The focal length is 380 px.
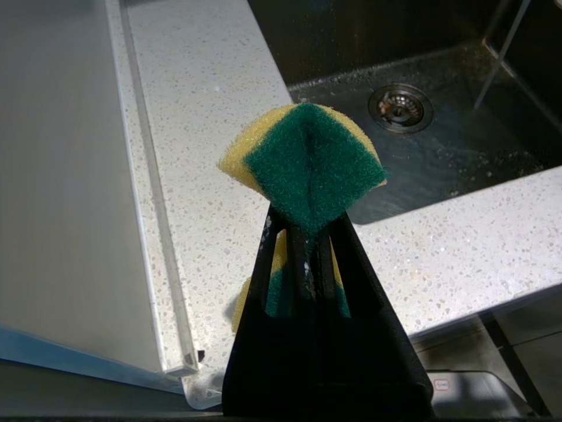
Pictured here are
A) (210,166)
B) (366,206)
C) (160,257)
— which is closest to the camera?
(160,257)

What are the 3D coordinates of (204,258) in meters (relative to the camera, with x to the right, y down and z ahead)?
(-0.069, 0.041, 0.333)

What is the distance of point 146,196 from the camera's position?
312mm

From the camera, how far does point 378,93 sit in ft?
2.422

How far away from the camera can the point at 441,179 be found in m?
0.646

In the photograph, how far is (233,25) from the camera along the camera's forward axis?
484 mm

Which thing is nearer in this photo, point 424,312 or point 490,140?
point 424,312

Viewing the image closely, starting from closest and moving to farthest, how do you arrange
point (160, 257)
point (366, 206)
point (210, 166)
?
point (160, 257), point (210, 166), point (366, 206)

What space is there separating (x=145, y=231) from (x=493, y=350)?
3.623 feet

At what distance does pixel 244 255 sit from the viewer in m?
0.334

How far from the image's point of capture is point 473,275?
32.2cm

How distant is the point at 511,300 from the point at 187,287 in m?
0.268

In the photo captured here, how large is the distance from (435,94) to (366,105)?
0.448 ft

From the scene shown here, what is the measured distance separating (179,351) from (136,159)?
168 mm

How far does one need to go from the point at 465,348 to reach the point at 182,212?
39.91 inches

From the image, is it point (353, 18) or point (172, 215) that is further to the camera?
point (353, 18)

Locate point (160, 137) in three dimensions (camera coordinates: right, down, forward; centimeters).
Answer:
(-12.7, -7.7, 39.5)

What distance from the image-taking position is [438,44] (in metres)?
0.755

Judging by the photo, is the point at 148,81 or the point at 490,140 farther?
the point at 490,140

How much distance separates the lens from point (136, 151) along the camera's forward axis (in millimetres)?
331

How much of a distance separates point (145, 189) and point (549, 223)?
36.0cm

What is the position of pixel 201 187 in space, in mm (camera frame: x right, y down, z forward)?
(-78, -23, 369)

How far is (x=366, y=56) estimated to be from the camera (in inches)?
28.36
